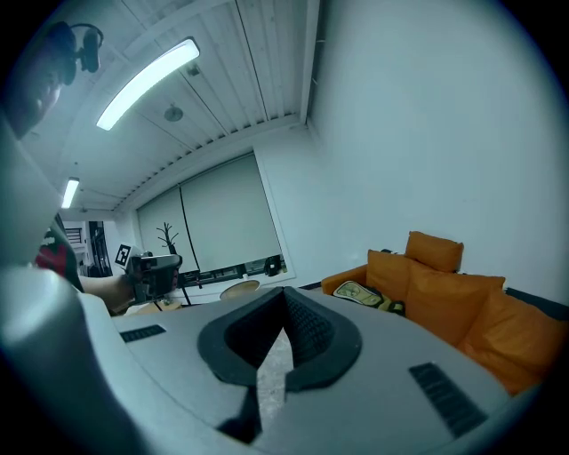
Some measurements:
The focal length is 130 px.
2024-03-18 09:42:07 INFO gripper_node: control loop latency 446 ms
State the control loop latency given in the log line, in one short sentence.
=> The control loop latency is 446 ms.
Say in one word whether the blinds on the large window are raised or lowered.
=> Lowered
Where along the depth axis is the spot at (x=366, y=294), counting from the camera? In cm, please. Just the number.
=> 79
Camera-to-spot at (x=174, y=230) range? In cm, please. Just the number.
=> 226
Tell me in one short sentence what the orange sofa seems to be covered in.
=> The orange sofa seems to be covered in leather or a leather-like material.
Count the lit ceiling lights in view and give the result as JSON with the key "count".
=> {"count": 2}
